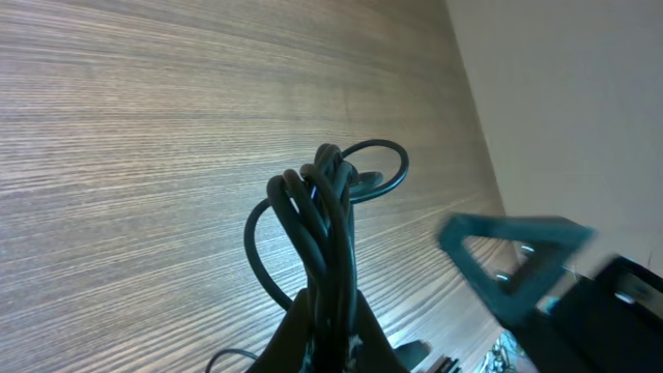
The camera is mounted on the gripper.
1. how far away is the surface at column 564, row 51 from the camera in this shot
About 68.2 cm from the camera.
2. Report the depth value at the surface at column 564, row 239.
The camera is 16.5 cm from the surface at column 564, row 239.
3. I want to know how far the surface at column 189, row 152 is from the camera.
32.0 cm.
4. hey which is further back, the surface at column 439, row 29 or the surface at column 463, row 290
The surface at column 439, row 29 lies farther out.
5. What's the range from the camera to the surface at column 204, row 133?
About 33.5 cm.
6. Estimate how far from the lens the surface at column 501, row 264 is.
Close to 74.0 cm.
7. how far between the surface at column 501, row 264 and the surface at column 564, row 51
Around 46.5 cm, point to point.
